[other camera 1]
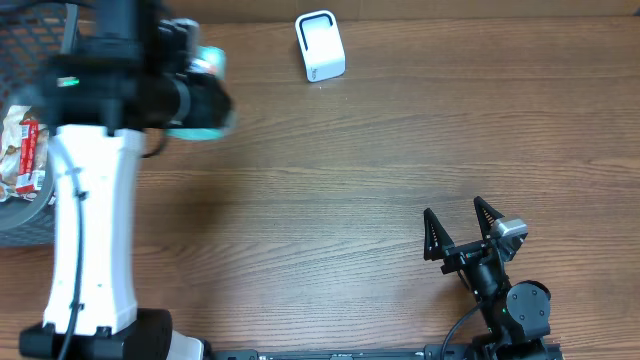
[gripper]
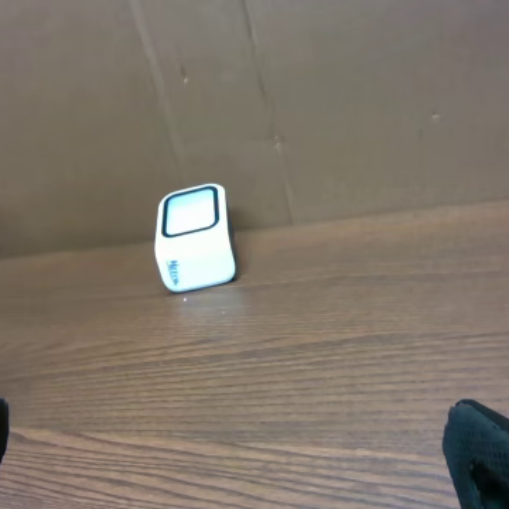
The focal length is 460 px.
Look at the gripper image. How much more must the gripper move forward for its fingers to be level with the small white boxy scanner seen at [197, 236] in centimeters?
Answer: 42.1
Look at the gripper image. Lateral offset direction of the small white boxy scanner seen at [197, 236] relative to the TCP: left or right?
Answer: left
